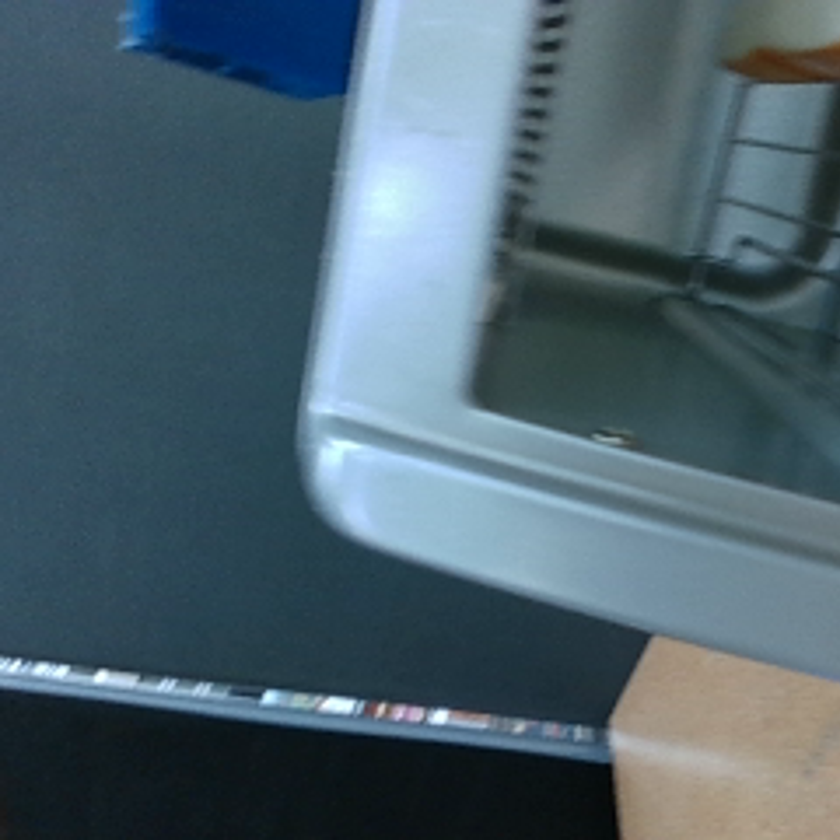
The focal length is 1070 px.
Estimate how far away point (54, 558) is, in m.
0.662
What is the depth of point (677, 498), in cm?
16.5
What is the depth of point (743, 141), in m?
0.373
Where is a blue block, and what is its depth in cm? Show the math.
Location: (288, 47)
Endpoints: (138, 49), (351, 49)
Span in the image = 351 - 138 = 213 px
Physical span ≈ 4.1 cm
Depth = focal length × physical span / span in the image = 1070 × 4.1 / 213 = 20.6 cm
